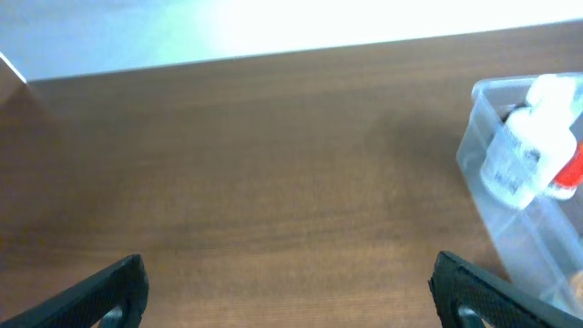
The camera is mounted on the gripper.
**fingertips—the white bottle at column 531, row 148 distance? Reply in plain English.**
Distance from the fingertips to the white bottle at column 531, row 148: 0.281 metres.

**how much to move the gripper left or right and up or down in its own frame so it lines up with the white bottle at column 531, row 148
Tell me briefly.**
You'd move 0.218 metres to the right and 0.032 metres down.

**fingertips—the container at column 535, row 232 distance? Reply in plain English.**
Distance from the fingertips to the container at column 535, row 232: 0.253 metres.

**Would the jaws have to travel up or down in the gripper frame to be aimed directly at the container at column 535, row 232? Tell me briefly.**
The gripper should go down.

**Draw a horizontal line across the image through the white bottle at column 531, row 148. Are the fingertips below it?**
Yes.

